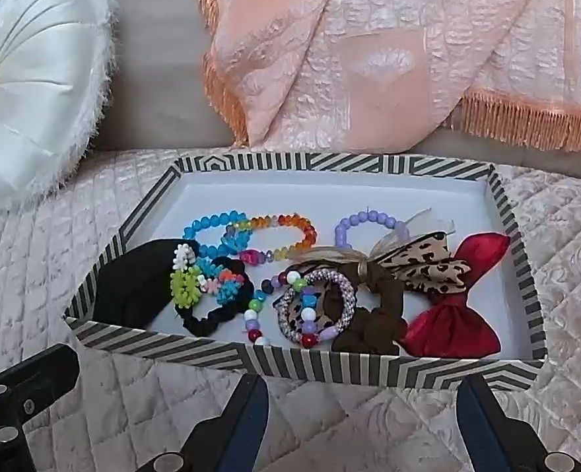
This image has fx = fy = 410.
(1) How far away does the spot at (x=536, y=229) sit from the point where this was shot, in millimetres?
Solution: ~329 mm
(2) How far away does the spot at (x=527, y=281) sit from the point where this was shot, in millimetres?
Solution: ~240 mm
(3) Give the depth of the spot at (x=504, y=239) relative to the camera. Use millimetres.
Solution: ~248 mm
(4) The spot at (x=51, y=240) — depth, in millimetres?
Solution: ~425 mm
(5) how far away is the spot at (x=364, y=412) from the camera in this shot
Use millimetres.
Solution: ~221 mm
